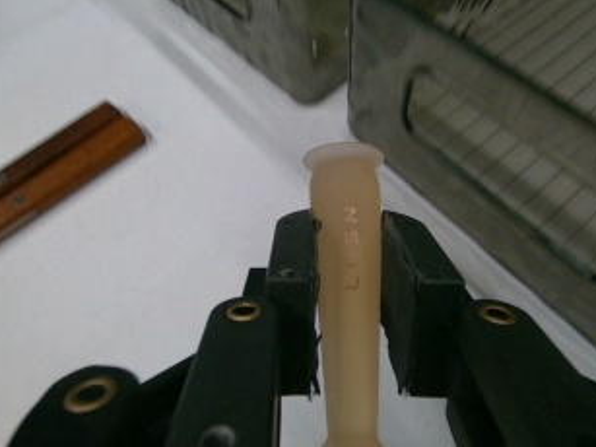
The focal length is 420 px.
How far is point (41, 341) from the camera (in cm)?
16.4
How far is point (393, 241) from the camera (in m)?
0.08
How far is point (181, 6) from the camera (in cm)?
25.0
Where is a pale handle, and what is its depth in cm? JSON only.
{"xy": [352, 187], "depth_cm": 8.8}
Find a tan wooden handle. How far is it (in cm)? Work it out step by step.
Location: (115, 140)
Edges: (30, 176), (49, 206)
Apparent size = √((49 - 30)² + (206 - 176)²) = 36 px
Physical size ≈ 1.7 cm
Depth = focal length · physical size / apparent size = 420 · 1.7 / 36 = 19.8 cm
